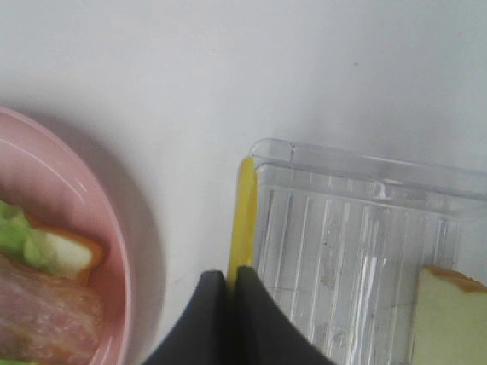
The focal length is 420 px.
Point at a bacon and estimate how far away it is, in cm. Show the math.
Location: (10, 311)
Edge pixels: (9, 358), (26, 269)
Size in pixels = sqrt((26 - 9)^2 + (358 - 269)^2) = 91 px
Actual size: about 4.6 cm
Depth = focal length * actual size / size in pixels = 420 * 4.6 / 91 = 21.2 cm
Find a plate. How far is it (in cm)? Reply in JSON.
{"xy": [1, 153], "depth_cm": 25.0}
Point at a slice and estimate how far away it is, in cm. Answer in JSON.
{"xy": [452, 360], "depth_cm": 20.3}
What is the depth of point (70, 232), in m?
0.243
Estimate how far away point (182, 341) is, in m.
0.081
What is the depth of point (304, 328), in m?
0.246
